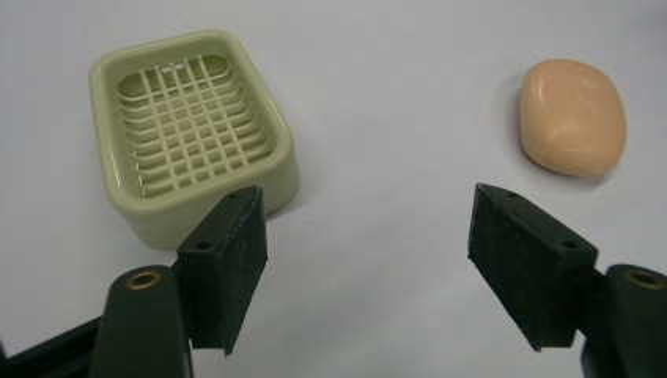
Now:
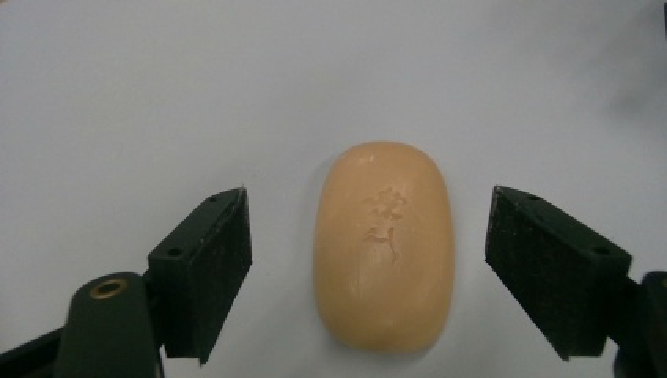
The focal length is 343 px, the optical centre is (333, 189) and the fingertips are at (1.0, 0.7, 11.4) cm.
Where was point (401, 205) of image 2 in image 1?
[590, 93]
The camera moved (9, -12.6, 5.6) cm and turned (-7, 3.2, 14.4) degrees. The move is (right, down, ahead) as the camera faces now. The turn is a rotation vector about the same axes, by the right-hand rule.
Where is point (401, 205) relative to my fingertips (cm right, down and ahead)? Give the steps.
Match in image 1: (590, 93)
Lens distortion: small
With the camera's turn undone = (590, 93) rotated by (7, -3.2, -14.4) degrees = (537, -10)
Disparity in y = -10 - 205 = -215 px
Pixels from centre = -10 - 189 = -199 px
Depth = (focal length · move down - pixels from centre · move ahead) / disparity = (343 · (-12.6) - (-199) · 5.6) / (-215) = (-4321.8 - (-1114.4)) / (-215) = -3207.4 / (-215) = 14.9 cm
Right of the camera = (x - centre x) · depth / focal length = (401 - 333) · 14.9 / 343 = 3.0 cm
Down from the camera = (y - centre y) · depth / focal length = (205 - 189) · 14.9 / 343 = 0.7 cm
Offset = (right, down, depth) - fingertips = (3.0, 0.7, 14.9) - (1.0, 0.7, 11.4) = (2.0, 0.0, 3.5) cm
Between the fingers? no
